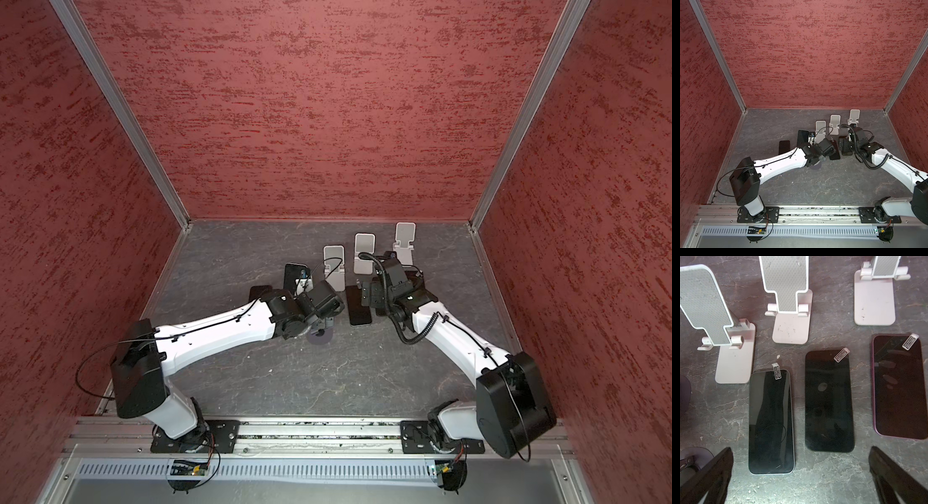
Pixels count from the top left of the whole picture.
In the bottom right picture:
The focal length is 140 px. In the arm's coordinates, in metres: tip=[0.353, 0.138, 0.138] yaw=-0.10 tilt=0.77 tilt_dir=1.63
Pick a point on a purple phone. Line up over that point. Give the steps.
Purple phone: at (899, 386)
Spot straight below the gripper: (809, 436)
Offset right in the picture ≈ 0.136 m
Offset up in the picture ≈ 0.066 m
Picture right, in the arm's axes = (cos(yaw), sin(yaw)) = (cos(-0.10), sin(-0.10)) = (0.995, -0.100)
Picture up, in the arm's axes = (-sin(yaw), cos(yaw)) = (0.100, 0.995)
Move = offset right × picture right + offset up × picture up = 0.136 × (0.995, -0.100) + 0.066 × (0.100, 0.995) = (0.142, 0.052) m
New position = tip + move = (0.353, 0.138) + (0.142, 0.052) = (0.495, 0.190) m
Length of the move = √(0.142² + 0.052²) = 0.151 m
Lined up to begin with (within 0.02 m)? 0.151 ≥ 0.02, so no
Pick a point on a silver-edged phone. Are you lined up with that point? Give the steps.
Silver-edged phone: at (771, 421)
Spot straight below the gripper: (809, 436)
Offset right in the picture ≈ -0.059 m
Offset up in the picture ≈ 0.021 m
Picture right, in the arm's axes = (cos(yaw), sin(yaw)) = (cos(-0.10), sin(-0.10)) = (0.995, -0.100)
Picture up, in the arm's axes = (-sin(yaw), cos(yaw)) = (0.100, 0.995)
Move = offset right × picture right + offset up × picture up = -0.059 × (0.995, -0.100) + 0.021 × (0.100, 0.995) = (-0.057, 0.027) m
New position = tip + move = (0.353, 0.138) + (-0.057, 0.027) = (0.296, 0.165) m
Length of the move = √((-0.057)² + 0.027²) = 0.063 m
Lined up (within 0.02 m)? 0.063 ≥ 0.02, so no
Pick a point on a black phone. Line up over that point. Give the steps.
Black phone: at (829, 401)
Spot straight below the gripper: (809, 436)
Offset right in the picture ≈ 0.031 m
Offset up in the picture ≈ 0.047 m
Picture right, in the arm's axes = (cos(yaw), sin(yaw)) = (cos(-0.10), sin(-0.10)) = (0.995, -0.100)
Picture up, in the arm's axes = (-sin(yaw), cos(yaw)) = (0.100, 0.995)
Move = offset right × picture right + offset up × picture up = 0.031 × (0.995, -0.100) + 0.047 × (0.100, 0.995) = (0.036, 0.044) m
New position = tip + move = (0.353, 0.138) + (0.036, 0.044) = (0.389, 0.182) m
Length of the move = √(0.036² + 0.044²) = 0.057 m
Lined up to begin with (within 0.02 m)? 0.057 ≥ 0.02, so no
